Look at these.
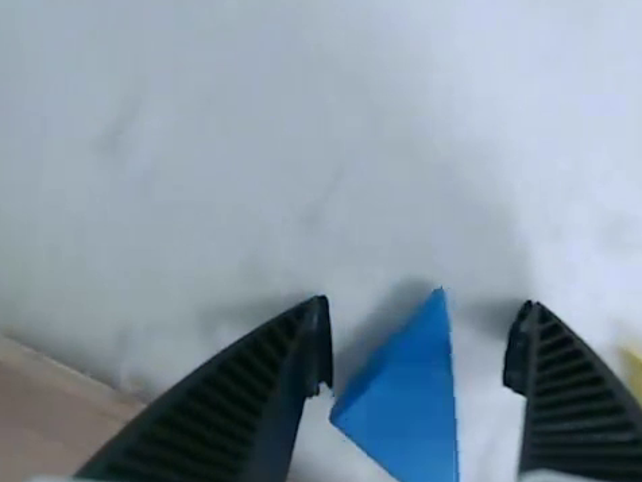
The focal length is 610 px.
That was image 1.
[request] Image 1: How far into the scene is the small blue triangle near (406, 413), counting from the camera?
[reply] 11.5 cm
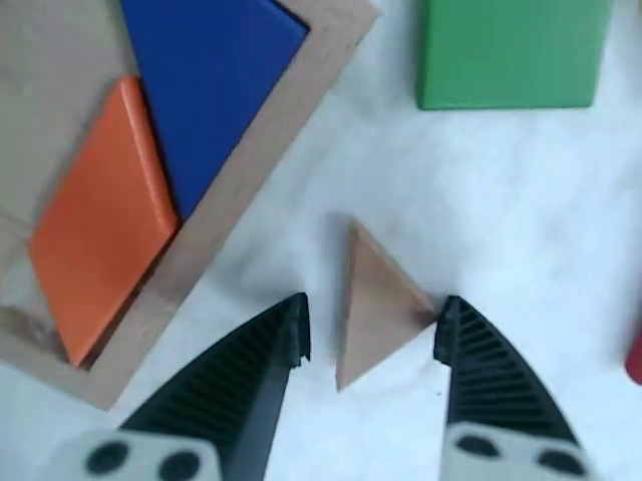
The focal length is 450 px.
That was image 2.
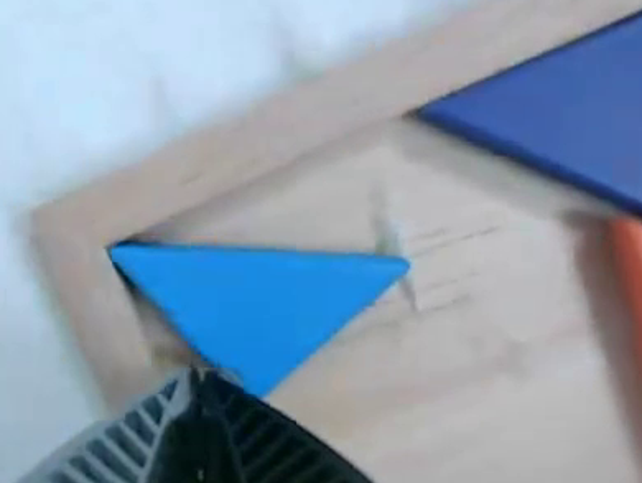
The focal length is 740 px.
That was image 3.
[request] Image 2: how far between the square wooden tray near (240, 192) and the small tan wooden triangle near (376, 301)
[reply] 4.4 cm
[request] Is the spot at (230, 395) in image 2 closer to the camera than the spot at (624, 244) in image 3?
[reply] yep
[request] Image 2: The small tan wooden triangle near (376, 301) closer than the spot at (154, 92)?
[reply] nope
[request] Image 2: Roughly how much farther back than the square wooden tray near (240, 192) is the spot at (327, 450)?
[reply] 3.8 cm
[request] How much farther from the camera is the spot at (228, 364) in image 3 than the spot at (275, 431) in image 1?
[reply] 2.3 cm
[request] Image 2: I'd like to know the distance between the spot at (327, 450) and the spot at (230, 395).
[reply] 6.1 cm
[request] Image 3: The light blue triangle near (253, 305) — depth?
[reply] 12.1 cm
